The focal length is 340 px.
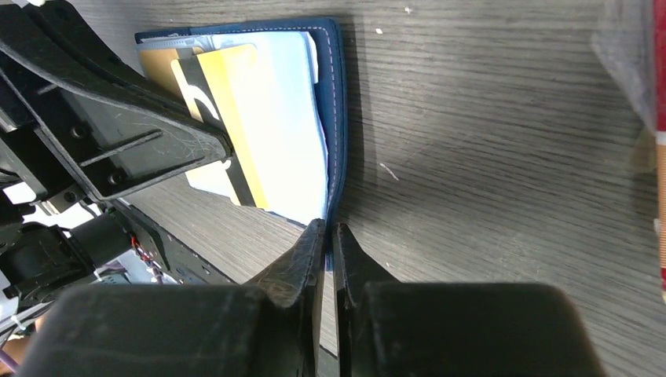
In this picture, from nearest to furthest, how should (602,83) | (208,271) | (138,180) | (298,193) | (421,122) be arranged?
(602,83) < (421,122) < (298,193) < (138,180) < (208,271)

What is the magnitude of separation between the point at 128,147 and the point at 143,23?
0.08 m

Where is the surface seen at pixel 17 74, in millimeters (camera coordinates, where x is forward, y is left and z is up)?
(158, 149, 54)

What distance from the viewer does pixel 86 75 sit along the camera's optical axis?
0.17 meters

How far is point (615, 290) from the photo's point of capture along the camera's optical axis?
10.0 cm

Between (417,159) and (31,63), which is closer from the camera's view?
(417,159)

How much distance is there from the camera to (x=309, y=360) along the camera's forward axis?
2.79 inches

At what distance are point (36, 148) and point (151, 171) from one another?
0.189ft

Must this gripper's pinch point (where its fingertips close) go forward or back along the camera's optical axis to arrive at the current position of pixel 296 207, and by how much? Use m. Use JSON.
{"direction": "forward", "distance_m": 0.024}

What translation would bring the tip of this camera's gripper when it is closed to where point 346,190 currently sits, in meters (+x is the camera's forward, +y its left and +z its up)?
(0.006, -0.008, 0.017)

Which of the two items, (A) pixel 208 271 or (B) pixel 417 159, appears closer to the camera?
(B) pixel 417 159

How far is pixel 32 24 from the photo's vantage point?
16.1 cm

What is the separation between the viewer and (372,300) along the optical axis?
3.5cm

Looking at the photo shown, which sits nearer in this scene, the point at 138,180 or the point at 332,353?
the point at 138,180

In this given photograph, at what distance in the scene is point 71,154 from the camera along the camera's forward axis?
173 millimetres

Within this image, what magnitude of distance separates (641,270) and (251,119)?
0.493 ft

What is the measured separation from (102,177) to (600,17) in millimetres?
218

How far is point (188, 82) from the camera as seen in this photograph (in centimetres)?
16.9

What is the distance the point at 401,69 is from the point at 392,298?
9.2 centimetres

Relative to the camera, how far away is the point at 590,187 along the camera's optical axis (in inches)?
3.57

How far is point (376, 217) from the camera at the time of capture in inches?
5.95

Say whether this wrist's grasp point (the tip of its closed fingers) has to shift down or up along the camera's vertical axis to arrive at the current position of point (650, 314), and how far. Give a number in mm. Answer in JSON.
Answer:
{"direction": "down", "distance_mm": 19}

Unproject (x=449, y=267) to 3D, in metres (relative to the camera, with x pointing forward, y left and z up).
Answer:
(0.138, -0.047, -0.032)

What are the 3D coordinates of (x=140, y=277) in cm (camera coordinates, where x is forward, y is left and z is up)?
(63.9, 36.8, -16.7)

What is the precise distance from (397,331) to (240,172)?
0.548 feet

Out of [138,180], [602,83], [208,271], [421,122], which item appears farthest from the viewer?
[208,271]

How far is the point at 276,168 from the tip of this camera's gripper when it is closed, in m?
0.04
